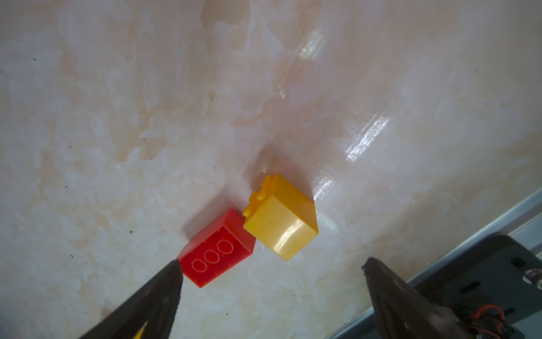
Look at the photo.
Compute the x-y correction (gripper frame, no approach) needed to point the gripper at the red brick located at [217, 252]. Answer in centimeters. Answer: left 4.3 cm; down 3.5 cm
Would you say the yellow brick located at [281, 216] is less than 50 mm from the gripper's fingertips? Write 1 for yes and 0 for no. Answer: 1
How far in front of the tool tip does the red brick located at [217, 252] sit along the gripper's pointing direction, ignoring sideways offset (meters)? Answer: 0.041 m
